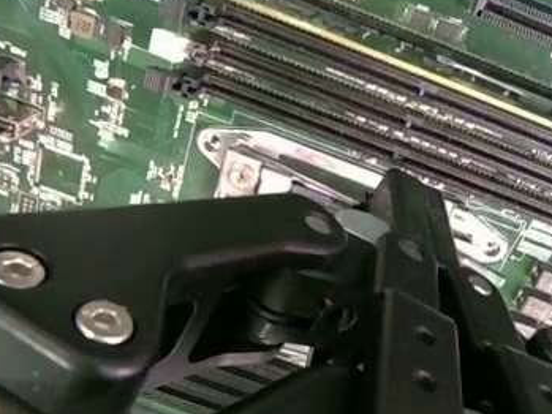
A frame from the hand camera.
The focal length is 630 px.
Tell me if the spot at pixel (508, 7) is nearer to the camera than 20cm. Yes or no?
Yes.
what depth is the spot at pixel (29, 52) at
Roughly is fine.
20cm or so.
Find which of the spot at pixel (26, 51) and the spot at pixel (268, 305) lies farther from the camera.
I think the spot at pixel (26, 51).
How far off is the spot at pixel (38, 150) from whoever took this picture? Roughly is fine.
Roughly 22cm.
What depth would a depth sensor at the camera report for the spot at pixel (263, 174)? Roughly is fine.
Depth: 19cm.
i need the depth for the spot at pixel (203, 135)
Roughly is fine.
Roughly 20cm from the viewpoint.
